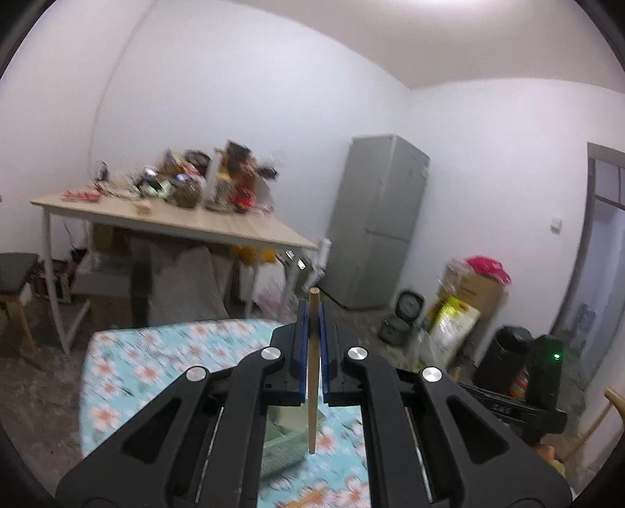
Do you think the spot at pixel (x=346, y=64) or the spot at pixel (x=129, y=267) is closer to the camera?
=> The spot at pixel (x=129, y=267)
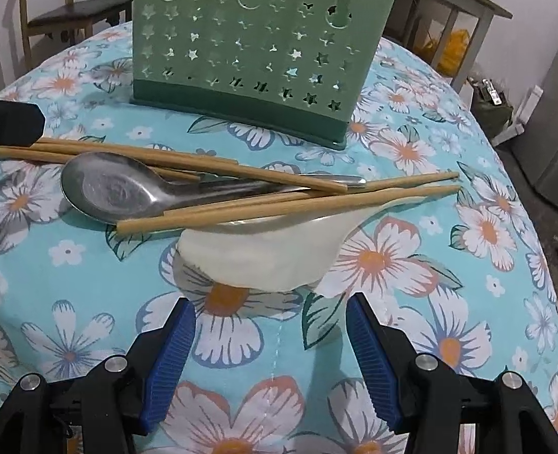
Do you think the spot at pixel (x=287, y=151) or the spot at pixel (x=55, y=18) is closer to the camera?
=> The spot at pixel (x=287, y=151)
